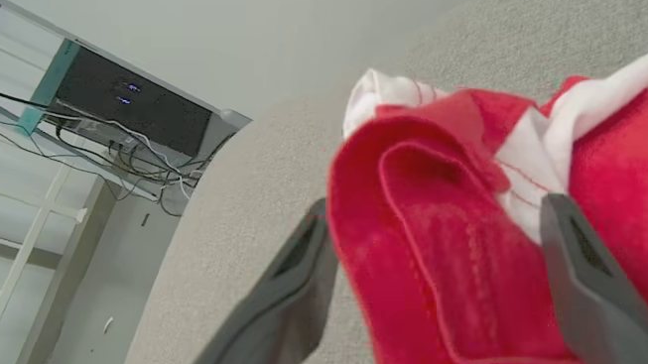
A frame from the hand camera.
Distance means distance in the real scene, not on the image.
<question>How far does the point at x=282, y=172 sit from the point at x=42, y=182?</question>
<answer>Straight-line distance, the point at x=42, y=182 to the point at x=282, y=172: 199 centimetres.</answer>
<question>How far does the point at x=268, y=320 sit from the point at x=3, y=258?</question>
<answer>Straight-line distance, the point at x=3, y=258 to the point at x=268, y=320: 232 centimetres.</answer>
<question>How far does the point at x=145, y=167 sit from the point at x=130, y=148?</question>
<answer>Straight-line distance, the point at x=130, y=148 to the point at x=145, y=167: 8 centimetres.</answer>
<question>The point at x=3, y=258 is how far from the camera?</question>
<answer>From where the picture was taken, the point at x=3, y=258 is about 208 centimetres away.</answer>
